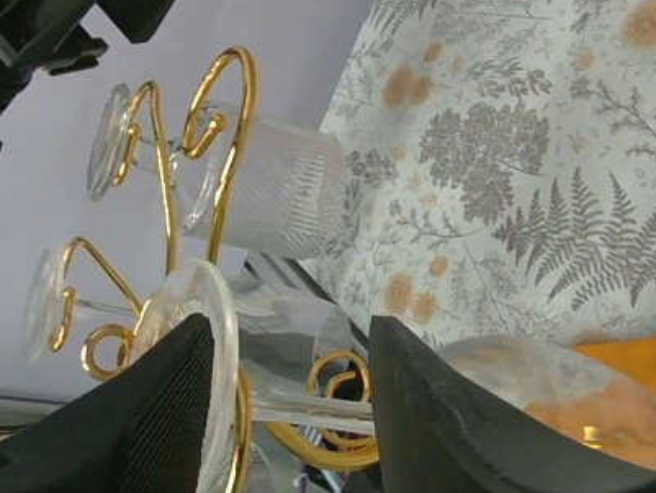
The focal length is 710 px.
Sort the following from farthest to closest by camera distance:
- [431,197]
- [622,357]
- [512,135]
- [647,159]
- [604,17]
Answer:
[431,197] → [512,135] → [604,17] → [647,159] → [622,357]

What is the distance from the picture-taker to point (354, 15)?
857mm

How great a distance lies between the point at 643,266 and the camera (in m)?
0.470

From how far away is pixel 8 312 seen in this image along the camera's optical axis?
816 mm

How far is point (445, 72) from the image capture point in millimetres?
679

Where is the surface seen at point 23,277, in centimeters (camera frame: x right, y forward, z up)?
(-35.6, 80.9, -3.6)

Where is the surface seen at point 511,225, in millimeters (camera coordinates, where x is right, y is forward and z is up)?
(145, 571, 17)

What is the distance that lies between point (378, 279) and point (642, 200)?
0.275 m

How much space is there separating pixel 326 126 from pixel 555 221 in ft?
1.221

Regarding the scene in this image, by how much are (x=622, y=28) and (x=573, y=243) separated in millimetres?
161

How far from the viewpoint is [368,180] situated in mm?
744

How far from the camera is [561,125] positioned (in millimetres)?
549

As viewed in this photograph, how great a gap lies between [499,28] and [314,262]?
31.8 centimetres

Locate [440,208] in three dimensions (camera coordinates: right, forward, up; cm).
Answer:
(10.1, 64.4, 3.4)

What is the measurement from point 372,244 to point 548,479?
25.60 inches

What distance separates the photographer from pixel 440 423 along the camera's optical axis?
3.43 inches

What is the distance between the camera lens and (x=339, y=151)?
1.173ft

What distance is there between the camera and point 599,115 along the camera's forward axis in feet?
1.714

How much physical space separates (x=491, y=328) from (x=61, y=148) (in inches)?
19.80

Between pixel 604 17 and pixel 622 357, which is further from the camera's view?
pixel 604 17

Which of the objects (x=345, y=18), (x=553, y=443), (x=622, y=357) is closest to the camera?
(x=553, y=443)

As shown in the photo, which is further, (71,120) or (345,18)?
(345,18)

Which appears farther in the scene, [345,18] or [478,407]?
[345,18]
